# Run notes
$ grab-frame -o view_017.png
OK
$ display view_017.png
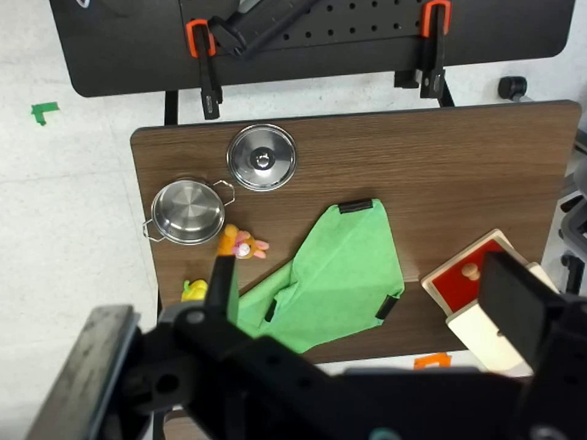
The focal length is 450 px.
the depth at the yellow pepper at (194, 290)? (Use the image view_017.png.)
72.3 cm
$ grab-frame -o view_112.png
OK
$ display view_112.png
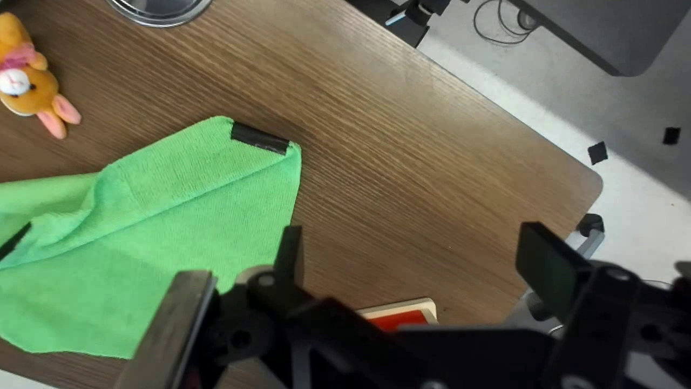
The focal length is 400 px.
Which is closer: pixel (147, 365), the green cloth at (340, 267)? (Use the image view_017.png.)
pixel (147, 365)
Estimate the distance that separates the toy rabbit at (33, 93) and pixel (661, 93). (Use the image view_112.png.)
145.6 cm
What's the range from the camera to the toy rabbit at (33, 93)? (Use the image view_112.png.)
32.5 cm
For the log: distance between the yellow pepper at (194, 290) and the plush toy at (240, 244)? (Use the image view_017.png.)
11.5 cm
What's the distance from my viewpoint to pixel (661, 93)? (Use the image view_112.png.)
115.8 cm
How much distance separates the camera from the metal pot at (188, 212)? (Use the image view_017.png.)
67.6 cm
